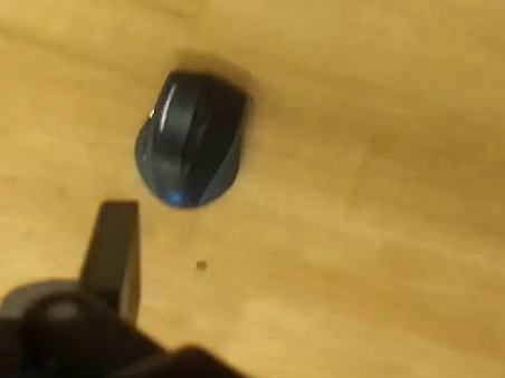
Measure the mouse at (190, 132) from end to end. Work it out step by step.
Actual size: about 9.1 cm
Edges: (180, 208), (199, 73)
Size in pixels = sqrt((199 - 180)^2 + (208 - 73)^2) = 136 px
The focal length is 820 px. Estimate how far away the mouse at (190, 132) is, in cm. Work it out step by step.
Distance = focal length * actual size / size in pixels = 820 * 9.1 / 136 = 54.9 cm
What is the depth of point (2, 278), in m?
0.62
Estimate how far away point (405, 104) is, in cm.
53.2
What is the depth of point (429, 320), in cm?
60.2
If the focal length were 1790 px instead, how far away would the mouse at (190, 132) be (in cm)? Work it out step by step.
Distance = focal length * actual size / size in pixels = 1790 * 9.1 / 136 = 119.8 cm
